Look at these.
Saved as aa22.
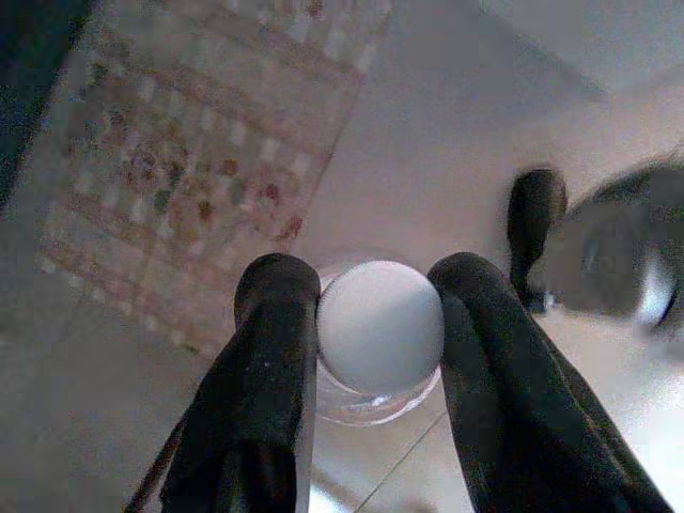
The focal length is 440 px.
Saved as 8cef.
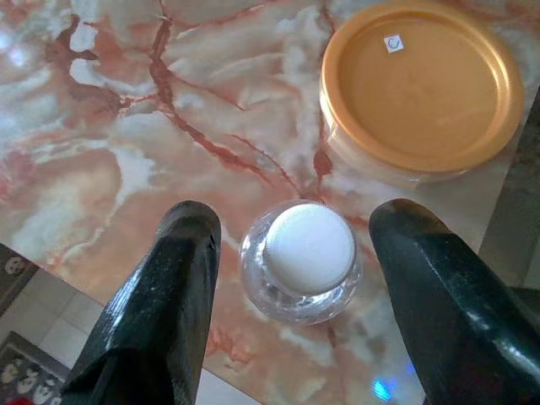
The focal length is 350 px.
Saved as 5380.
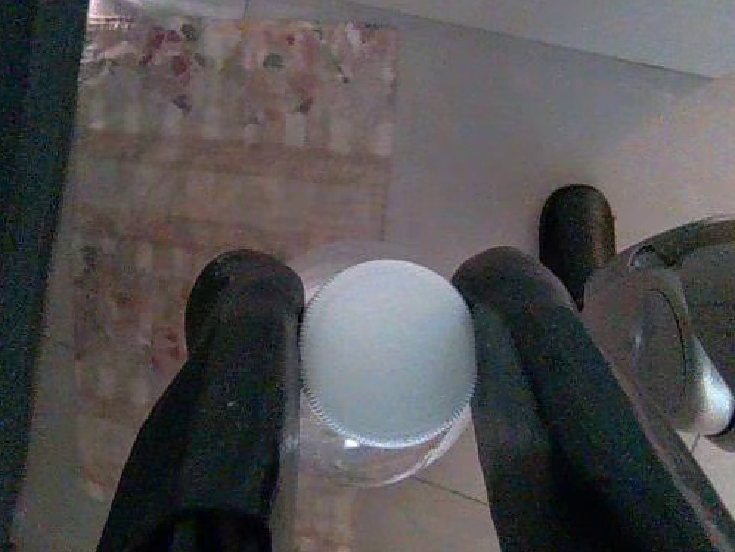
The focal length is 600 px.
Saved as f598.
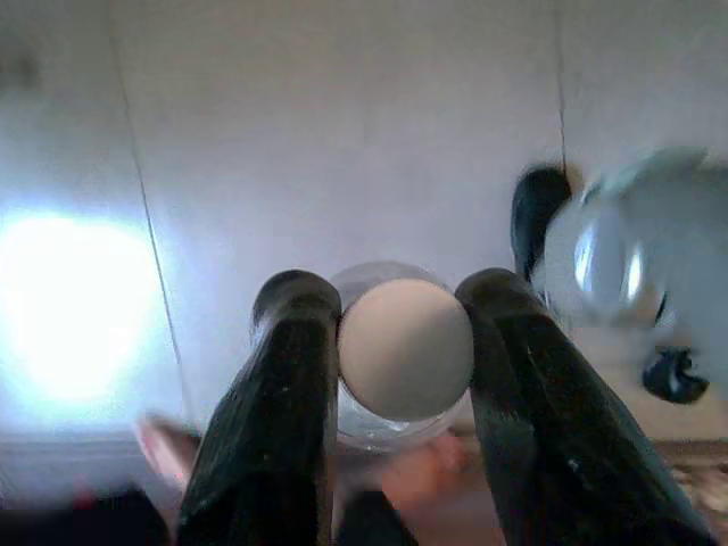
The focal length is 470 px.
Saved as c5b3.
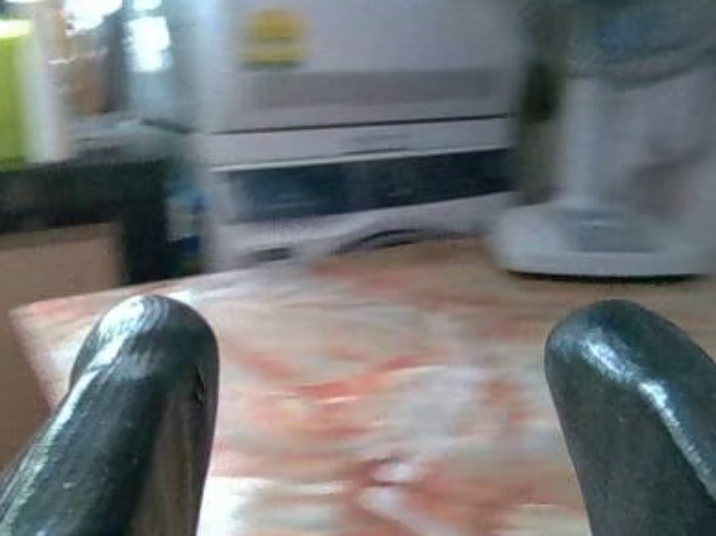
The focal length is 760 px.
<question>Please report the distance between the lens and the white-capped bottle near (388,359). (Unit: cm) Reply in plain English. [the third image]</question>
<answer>Looking through the camera, the white-capped bottle near (388,359) is about 9.1 cm away.</answer>
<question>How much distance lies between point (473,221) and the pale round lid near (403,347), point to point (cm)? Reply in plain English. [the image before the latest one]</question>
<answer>The distance separating point (473,221) and the pale round lid near (403,347) is roughly 56.1 cm.</answer>
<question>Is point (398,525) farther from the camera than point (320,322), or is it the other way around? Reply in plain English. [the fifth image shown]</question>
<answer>Of point (398,525) and point (320,322), the one farther from the camera is point (320,322).</answer>
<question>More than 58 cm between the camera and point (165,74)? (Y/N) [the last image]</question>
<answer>Y.</answer>
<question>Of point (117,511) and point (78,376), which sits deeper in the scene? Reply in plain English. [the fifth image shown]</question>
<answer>Between point (117,511) and point (78,376), the object deeper in the scene is point (78,376).</answer>
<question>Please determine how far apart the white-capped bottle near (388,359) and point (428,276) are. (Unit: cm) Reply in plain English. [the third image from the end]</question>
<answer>The white-capped bottle near (388,359) and point (428,276) are 1.5 cm apart.</answer>
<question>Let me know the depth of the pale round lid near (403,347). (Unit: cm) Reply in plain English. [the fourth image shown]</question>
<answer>From the look of it, the pale round lid near (403,347) is 8.6 cm from the camera.</answer>
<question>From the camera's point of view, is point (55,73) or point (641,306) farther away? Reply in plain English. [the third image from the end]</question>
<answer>Between point (641,306) and point (55,73), the object deeper in the scene is point (55,73).</answer>
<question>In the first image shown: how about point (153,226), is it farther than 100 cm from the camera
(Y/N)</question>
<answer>N.</answer>
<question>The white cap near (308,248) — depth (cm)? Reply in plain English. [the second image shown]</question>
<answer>Along the camera's viewing axis, the white cap near (308,248) is 10.3 cm out.</answer>
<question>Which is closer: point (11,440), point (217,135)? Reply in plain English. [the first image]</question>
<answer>When point (11,440) and point (217,135) are compared by distance to the camera, the closer is point (217,135).</answer>
